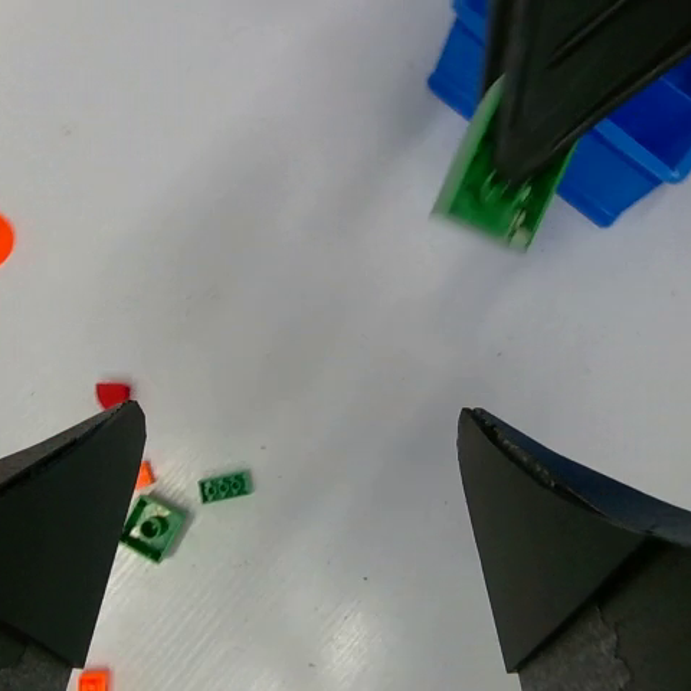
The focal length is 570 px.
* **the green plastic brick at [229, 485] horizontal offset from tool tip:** left by 0.056 m
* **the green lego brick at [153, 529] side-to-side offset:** left by 0.102 m
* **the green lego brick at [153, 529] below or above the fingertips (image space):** below
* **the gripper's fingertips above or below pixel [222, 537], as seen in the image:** above
